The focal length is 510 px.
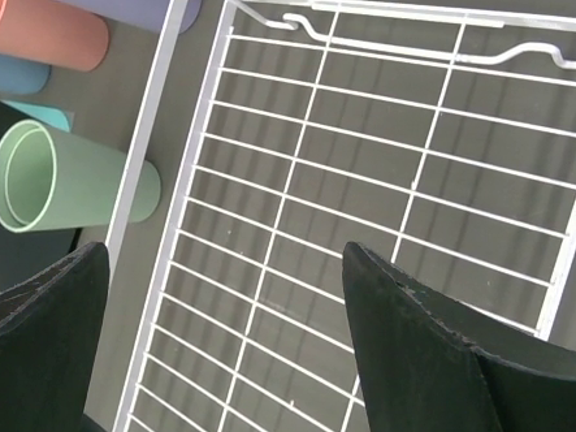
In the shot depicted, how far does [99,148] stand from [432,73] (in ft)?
0.863

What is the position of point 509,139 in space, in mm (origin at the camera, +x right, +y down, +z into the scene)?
(138, -48, 330)

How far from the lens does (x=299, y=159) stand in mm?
400

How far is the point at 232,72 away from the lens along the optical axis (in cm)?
40.1

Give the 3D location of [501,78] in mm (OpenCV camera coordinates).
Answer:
(136, -88, 333)

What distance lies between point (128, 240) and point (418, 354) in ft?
1.416

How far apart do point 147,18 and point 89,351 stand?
37.5 centimetres

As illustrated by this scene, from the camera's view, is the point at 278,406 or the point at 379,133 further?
the point at 278,406

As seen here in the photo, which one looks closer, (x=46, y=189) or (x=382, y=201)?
(x=382, y=201)

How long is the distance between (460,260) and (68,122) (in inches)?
16.96

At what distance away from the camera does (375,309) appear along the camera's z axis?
0.120 meters

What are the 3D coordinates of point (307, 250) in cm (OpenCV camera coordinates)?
(1.4, 2.6, 39.3)

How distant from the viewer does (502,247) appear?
1.079 ft

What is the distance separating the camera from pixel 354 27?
382 millimetres

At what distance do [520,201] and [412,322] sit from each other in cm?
25.9

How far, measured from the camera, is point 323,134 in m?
0.392

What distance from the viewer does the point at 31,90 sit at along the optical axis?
56.6 cm

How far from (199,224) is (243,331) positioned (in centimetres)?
9.9

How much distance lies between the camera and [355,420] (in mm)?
368

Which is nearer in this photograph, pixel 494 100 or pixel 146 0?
pixel 494 100

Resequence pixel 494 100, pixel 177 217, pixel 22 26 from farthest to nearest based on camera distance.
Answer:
pixel 22 26 → pixel 177 217 → pixel 494 100

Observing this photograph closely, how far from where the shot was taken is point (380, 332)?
0.116 meters

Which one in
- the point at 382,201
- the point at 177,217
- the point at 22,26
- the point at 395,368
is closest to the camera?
the point at 395,368
